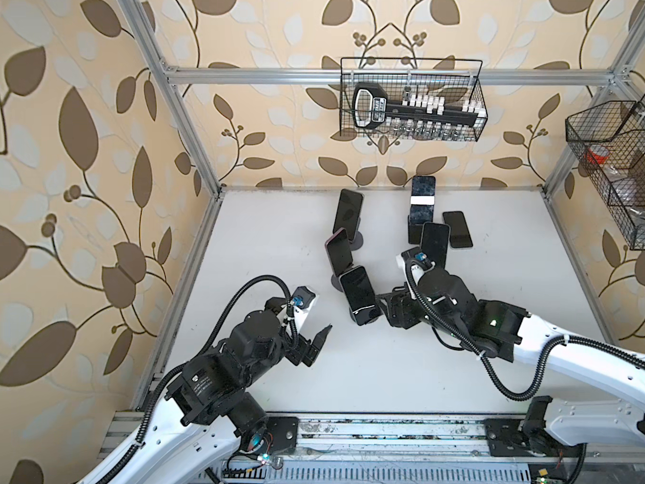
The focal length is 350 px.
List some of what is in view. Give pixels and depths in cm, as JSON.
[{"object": "back right phone", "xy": [423, 188], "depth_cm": 103.0}, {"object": "red capped clear item", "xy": [597, 153], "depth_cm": 89.3}, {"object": "back left phone", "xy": [349, 205], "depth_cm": 100.1}]
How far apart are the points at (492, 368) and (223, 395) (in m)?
0.387
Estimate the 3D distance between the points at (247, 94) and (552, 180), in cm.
102.6
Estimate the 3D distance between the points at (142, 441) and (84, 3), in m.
0.805
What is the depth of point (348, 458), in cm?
72.9
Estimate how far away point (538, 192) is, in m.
1.233
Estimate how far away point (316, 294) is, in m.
0.634
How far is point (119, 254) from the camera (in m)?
0.793
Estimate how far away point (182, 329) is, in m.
0.926
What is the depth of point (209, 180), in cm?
121.9
